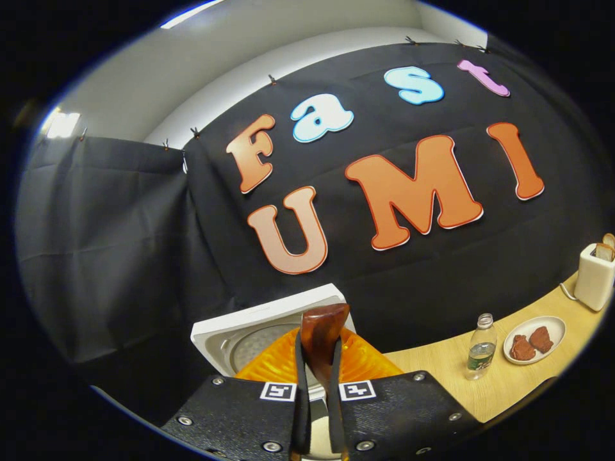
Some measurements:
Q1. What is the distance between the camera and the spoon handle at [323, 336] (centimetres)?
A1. 10.1cm

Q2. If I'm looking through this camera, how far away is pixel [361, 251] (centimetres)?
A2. 61.6cm

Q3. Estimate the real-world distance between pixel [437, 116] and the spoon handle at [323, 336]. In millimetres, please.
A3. 743mm

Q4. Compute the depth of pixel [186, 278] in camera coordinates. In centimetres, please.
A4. 72.3cm

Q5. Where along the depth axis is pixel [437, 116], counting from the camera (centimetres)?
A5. 46.6cm

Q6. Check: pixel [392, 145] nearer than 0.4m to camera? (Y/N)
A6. N

